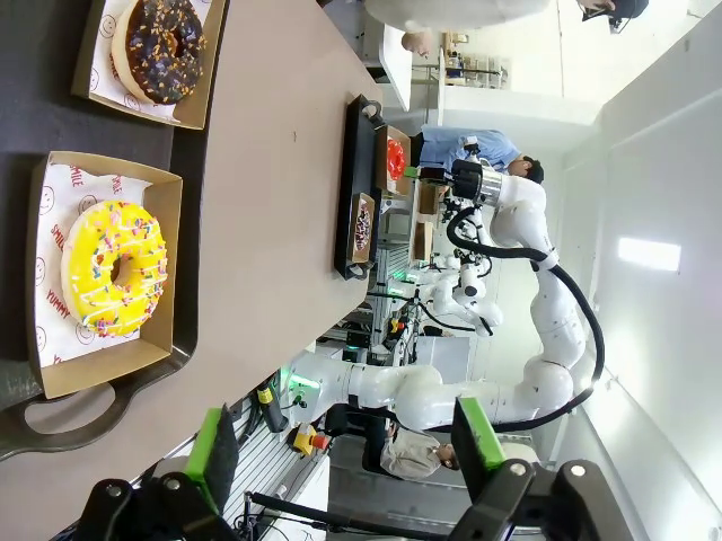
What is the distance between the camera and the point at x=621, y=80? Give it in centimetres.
319
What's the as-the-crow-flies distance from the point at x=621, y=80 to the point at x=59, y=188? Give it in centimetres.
460
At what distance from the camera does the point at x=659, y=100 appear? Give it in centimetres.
233
